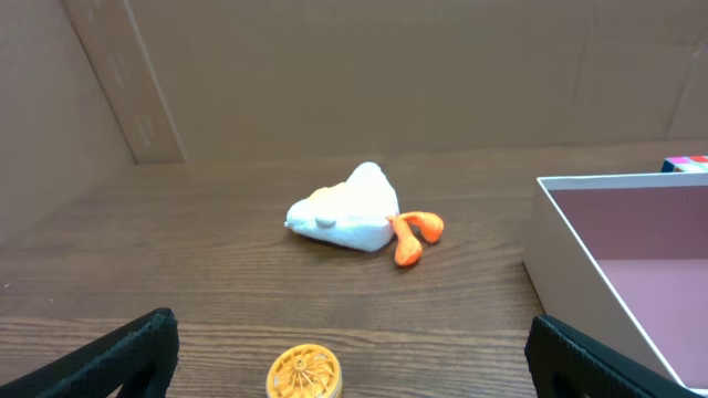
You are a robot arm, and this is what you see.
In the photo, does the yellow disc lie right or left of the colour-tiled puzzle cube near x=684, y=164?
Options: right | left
left
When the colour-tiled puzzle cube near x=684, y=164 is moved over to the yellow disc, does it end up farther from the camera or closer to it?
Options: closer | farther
closer
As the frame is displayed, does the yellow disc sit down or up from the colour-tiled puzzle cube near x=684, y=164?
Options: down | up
down
